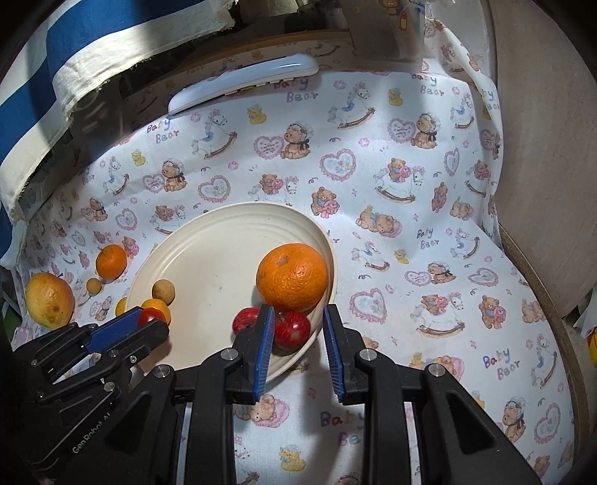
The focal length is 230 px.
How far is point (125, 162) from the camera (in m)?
0.181
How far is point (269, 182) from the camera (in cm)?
22.9
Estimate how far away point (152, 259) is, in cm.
20.8
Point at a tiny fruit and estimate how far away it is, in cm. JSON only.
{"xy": [162, 290], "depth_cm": 17.9}
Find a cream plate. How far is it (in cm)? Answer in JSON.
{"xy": [212, 258], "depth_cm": 21.6}
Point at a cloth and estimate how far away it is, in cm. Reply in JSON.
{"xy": [428, 290], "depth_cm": 18.0}
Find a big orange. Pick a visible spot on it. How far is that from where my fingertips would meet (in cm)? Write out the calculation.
Where the fingertips would meet: at (300, 314), depth ≈ 12.9 cm
Big orange: at (291, 280), depth ≈ 14.1 cm
Ahead = object depth - fingertip depth = 14.1 - 12.9 = 1.2 cm
Right of the fingertips ≈ -0.6 cm
Down from the fingertips ≈ -1.9 cm
Total distance = √(ahead² + right² + down²) = √(1.2² + (-0.6)² + (-1.9)²) = 2.3 cm
